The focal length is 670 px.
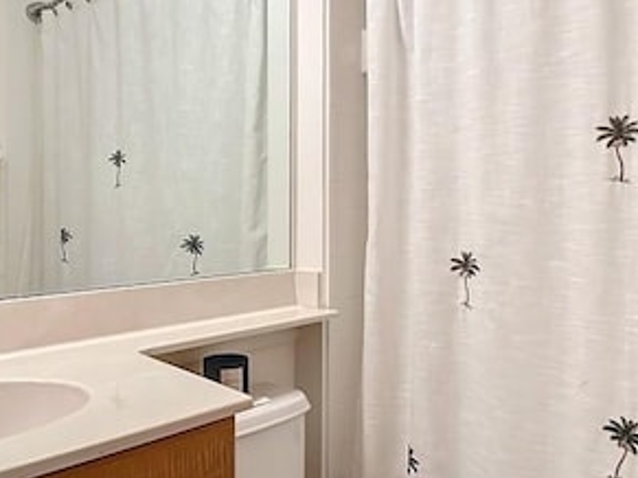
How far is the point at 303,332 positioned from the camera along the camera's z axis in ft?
5.52

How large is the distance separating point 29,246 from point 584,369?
1.09 meters

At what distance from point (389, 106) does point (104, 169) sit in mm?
679

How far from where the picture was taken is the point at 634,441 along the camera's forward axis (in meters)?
1.31

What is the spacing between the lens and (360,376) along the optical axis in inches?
69.6

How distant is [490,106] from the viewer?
1426 mm

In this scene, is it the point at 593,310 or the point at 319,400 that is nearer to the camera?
the point at 593,310

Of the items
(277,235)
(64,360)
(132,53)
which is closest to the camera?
(64,360)

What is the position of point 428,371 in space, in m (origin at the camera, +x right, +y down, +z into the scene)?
(0.25, 0.30, 1.59)

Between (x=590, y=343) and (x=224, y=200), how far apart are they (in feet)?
2.84

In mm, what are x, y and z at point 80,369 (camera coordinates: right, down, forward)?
(-387, 207, 1089)

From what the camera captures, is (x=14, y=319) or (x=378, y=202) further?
(x=378, y=202)

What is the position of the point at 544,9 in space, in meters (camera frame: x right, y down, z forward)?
(0.46, -0.47, 1.33)

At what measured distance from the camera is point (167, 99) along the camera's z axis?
1537 millimetres

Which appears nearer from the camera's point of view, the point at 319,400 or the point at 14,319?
the point at 14,319

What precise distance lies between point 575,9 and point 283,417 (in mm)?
1006

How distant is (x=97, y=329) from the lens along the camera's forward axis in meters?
1.30

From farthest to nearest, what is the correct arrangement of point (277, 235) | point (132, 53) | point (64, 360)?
1. point (277, 235)
2. point (132, 53)
3. point (64, 360)

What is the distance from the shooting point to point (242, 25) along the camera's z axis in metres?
1.64

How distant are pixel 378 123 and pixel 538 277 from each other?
0.51m

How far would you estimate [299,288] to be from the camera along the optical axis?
5.54 feet

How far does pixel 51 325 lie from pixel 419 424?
0.86 m

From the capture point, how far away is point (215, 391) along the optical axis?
1.01 m
